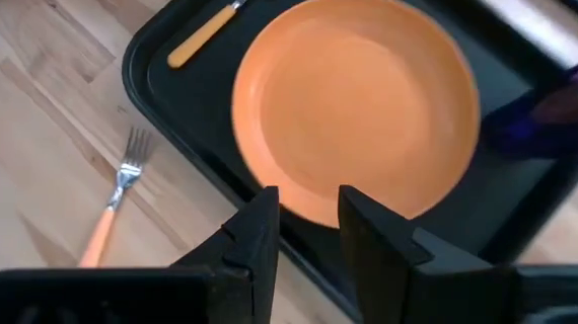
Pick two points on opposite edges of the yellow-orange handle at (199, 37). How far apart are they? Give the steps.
Real size ≈ 9.9 cm
Endpoints: (169, 65), (232, 7)
Size in the image = √((232 - 169)² + (65 - 7)²) = 86 px
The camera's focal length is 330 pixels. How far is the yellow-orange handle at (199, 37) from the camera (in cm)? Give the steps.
Depth = focal length · real size / size in the image = 330 · 9.9 / 86 = 38.0 cm
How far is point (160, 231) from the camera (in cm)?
35.2
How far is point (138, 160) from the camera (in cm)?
36.5
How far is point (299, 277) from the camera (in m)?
0.34
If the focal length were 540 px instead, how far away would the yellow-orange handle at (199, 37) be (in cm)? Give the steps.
Depth = focal length · real size / size in the image = 540 · 9.9 / 86 = 62.2 cm
